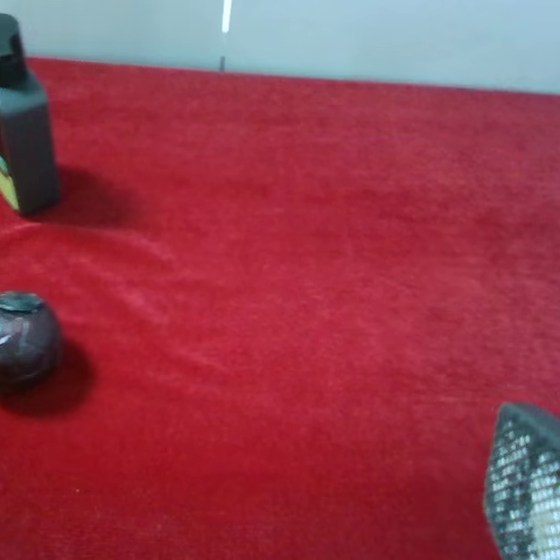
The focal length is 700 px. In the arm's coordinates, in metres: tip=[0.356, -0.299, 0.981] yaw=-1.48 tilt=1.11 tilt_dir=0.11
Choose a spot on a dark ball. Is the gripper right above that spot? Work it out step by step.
Dark ball: pixel (9, 338)
Going straight down, the gripper lands: below the picture
Error right in the picture: about -0.110 m
Error up in the picture: about 0.175 m
Picture right, in the arm's axes = (cos(yaw), sin(yaw)) = (cos(-1.48), sin(-1.48)) = (0.091, -0.996)
Picture up, in the arm's axes = (-sin(yaw), cos(yaw)) = (0.996, 0.091)
Move = error right * picture right + error up * picture up = -0.110 * (0.091, -0.996) + 0.175 * (0.996, 0.091) = (0.164, 0.125) m
New position = tip + move = (0.356, -0.299) + (0.164, 0.125) = (0.520, -0.174) m
Length of the move = sqrt(0.164^2 + 0.125^2) = 0.206 m
Lined up (within 0.02 m)? 0.206 >= 0.02, so no
